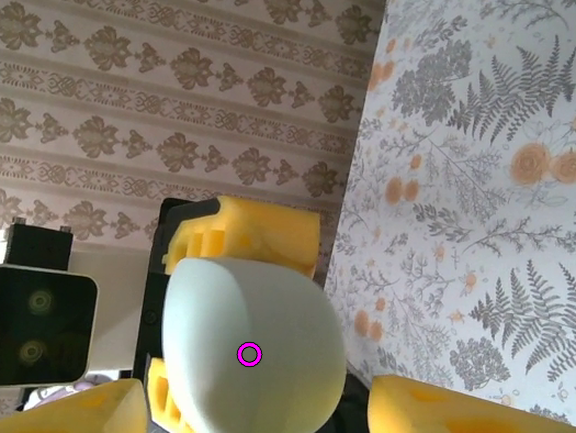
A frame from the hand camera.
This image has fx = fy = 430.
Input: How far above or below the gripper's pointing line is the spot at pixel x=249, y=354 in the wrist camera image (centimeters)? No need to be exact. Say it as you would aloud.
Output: up: one centimetre
